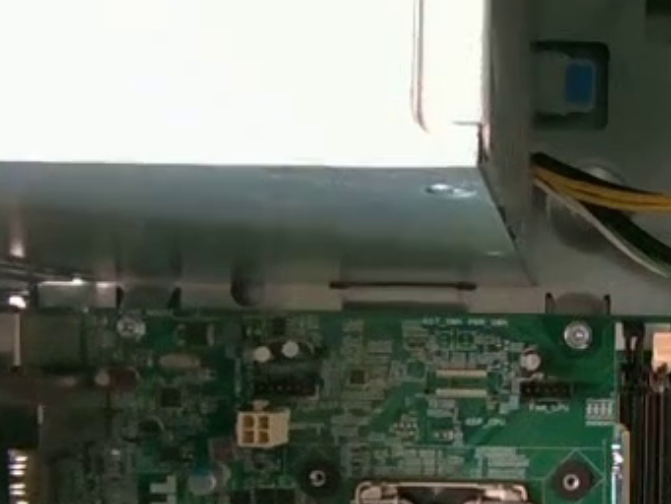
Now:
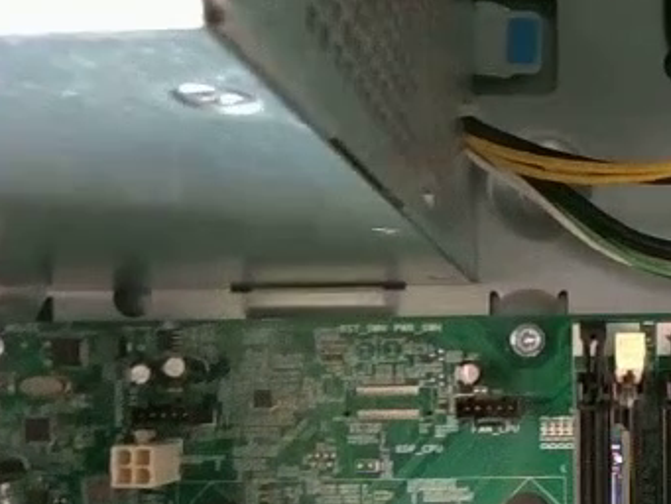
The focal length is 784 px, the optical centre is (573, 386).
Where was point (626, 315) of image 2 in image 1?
[659, 317]
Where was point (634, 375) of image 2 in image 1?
[667, 366]
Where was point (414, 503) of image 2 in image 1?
[480, 466]
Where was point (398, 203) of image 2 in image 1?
[513, 237]
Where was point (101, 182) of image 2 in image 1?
[320, 222]
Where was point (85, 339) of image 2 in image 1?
[211, 324]
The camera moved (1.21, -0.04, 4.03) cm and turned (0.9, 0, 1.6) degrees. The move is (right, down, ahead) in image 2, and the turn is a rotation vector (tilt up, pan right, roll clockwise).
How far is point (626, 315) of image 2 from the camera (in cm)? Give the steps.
Match in image 1: (659, 317)
Lens distortion: small
Without the rotation = (659, 317) rotated by (-0.9, 0, -1.6) degrees = (657, 327)
Parallax in x = 657 - 626 = 31 px
Pixels from centre = 657 - 573 = 84 px
Depth = (focal length * move right - pixels from centre * move ahead) / parallax = (784 * 1.21 - 84 * 4.03) / 31 = (948.64 - 338.52) / 31 = 610.12 / 31 = 19.7 cm
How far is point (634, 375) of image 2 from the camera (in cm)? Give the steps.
Match in image 1: (667, 366)
Lens distortion: small
Without the rotation = (667, 366) rotated by (-0.9, 0, -1.6) degrees = (667, 376)
Parallax in x = 667 - 634 = 33 px
Pixels from centre = 667 - 573 = 94 px
Depth = (focal length * move right - pixels from centre * move ahead) / parallax = (784 * 1.21 - 94 * 4.03) / 33 = (948.64 - 378.82) / 33 = 569.82 / 33 = 17.3 cm
